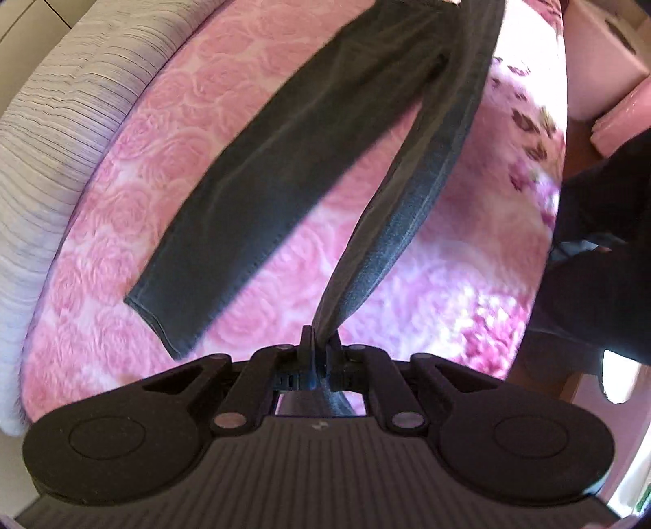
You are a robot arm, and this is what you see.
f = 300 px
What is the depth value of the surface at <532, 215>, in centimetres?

~32.8 cm

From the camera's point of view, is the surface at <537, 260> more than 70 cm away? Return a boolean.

false

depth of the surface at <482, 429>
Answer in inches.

~2.1 in

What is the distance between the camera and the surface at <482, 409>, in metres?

~0.060 m

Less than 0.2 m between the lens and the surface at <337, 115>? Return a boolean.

false

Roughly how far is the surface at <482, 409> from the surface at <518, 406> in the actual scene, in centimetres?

~1.0 cm

